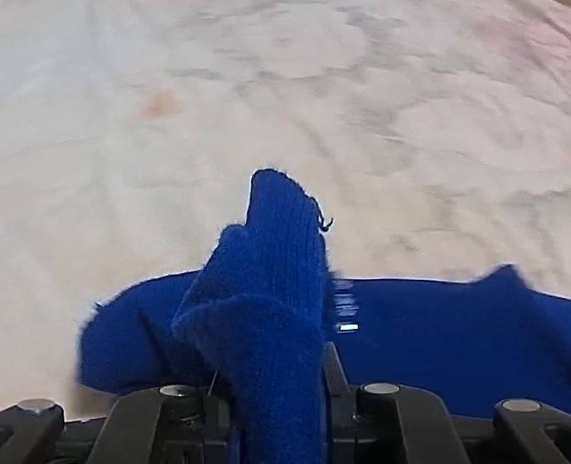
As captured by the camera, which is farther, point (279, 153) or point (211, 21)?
point (211, 21)

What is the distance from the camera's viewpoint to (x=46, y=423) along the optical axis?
0.085m

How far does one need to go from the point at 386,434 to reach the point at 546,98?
0.340 meters

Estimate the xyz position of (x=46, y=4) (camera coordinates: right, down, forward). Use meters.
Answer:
(-0.192, -0.180, 0.469)

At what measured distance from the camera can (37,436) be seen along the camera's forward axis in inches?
3.11

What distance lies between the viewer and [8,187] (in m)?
0.339

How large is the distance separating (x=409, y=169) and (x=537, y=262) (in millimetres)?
86

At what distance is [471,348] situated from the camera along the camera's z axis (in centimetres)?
26.5

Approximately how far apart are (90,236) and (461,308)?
0.183m

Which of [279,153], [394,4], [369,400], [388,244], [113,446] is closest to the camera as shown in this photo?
[113,446]

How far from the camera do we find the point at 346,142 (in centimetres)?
35.5

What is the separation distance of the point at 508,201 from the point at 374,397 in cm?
25.1

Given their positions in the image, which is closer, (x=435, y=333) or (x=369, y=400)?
(x=369, y=400)

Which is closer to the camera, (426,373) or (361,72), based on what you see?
(426,373)

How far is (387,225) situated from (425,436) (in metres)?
0.238

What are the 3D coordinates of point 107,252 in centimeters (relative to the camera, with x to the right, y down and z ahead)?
(-8.8, 1.1, 31.0)

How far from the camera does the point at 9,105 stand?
385mm

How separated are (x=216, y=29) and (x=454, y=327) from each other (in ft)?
0.889

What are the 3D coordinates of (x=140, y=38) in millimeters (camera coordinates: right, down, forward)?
(-101, -134, 427)

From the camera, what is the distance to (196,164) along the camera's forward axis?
34.7 centimetres

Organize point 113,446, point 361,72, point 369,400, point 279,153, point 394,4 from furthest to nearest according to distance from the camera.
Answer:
1. point 394,4
2. point 361,72
3. point 279,153
4. point 369,400
5. point 113,446

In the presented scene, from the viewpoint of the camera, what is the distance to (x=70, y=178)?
0.342 metres

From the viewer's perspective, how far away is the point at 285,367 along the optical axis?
103 millimetres
